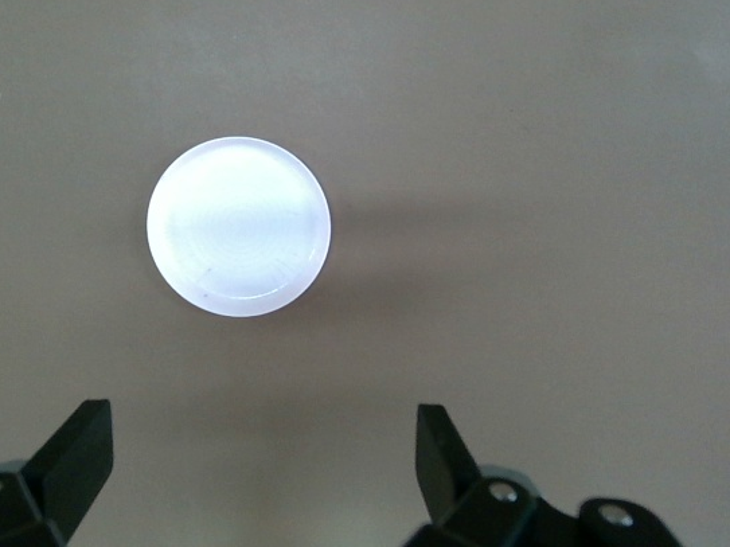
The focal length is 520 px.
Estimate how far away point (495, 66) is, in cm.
52.1
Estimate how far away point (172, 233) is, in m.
0.539
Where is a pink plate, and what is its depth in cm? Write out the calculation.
Position in the image: (239, 227)
Opposite edges: (147, 227), (331, 227)
Span in pixels = 331 - 147 = 184 px
Physical span ≈ 18.7 cm
Depth = focal length × physical span / span in pixels = 520 × 18.7 / 184 = 52.8 cm
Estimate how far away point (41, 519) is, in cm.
10.3
